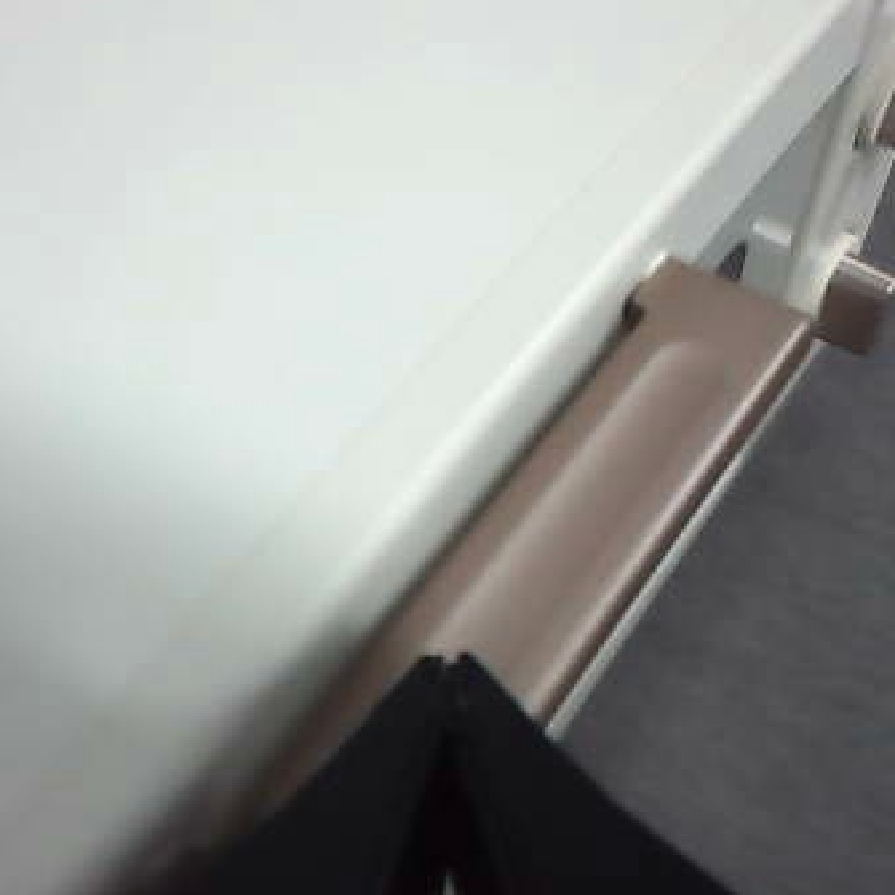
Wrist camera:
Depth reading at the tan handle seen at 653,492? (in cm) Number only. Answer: 17.8
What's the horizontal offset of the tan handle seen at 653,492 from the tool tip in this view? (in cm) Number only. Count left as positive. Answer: -3.0
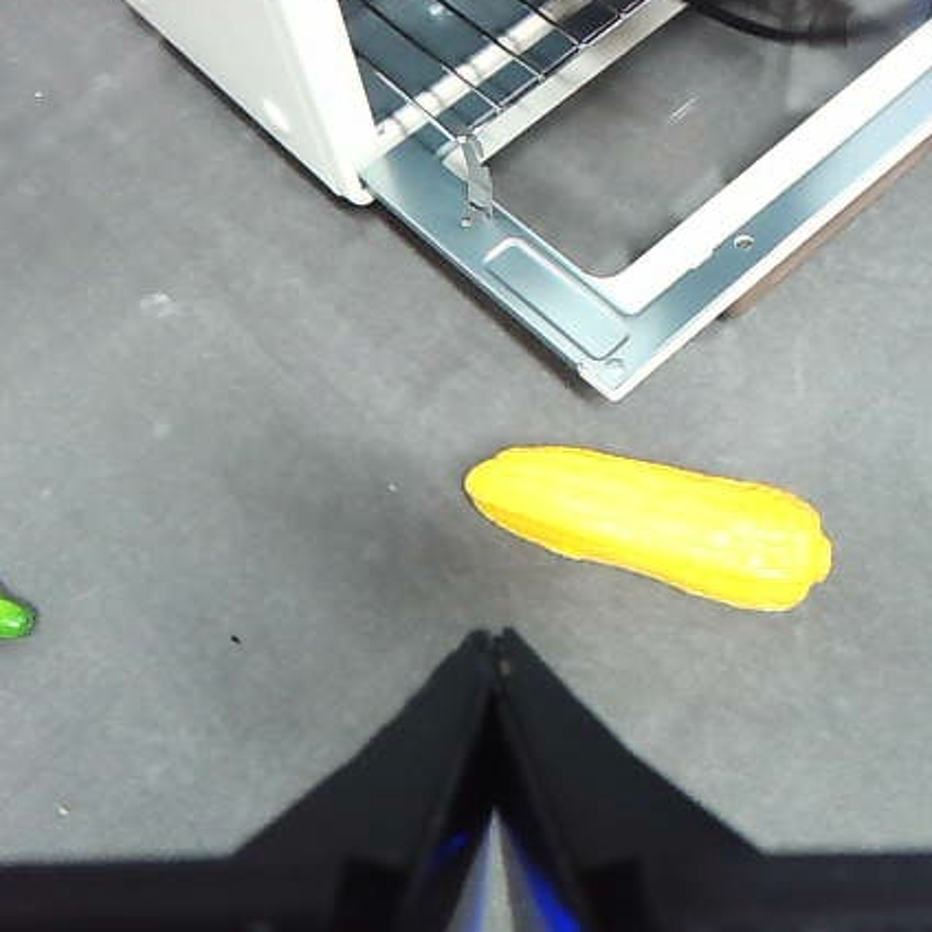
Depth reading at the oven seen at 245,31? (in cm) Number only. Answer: 39.8
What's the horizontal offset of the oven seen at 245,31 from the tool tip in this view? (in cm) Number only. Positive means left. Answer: 9.9
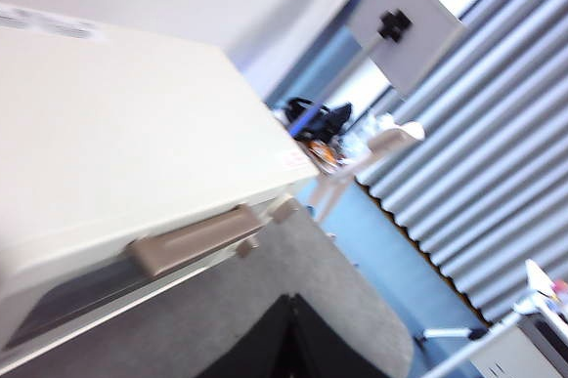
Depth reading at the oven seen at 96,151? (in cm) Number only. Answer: 28.6
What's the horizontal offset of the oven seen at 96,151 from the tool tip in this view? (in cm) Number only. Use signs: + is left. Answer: 12.5
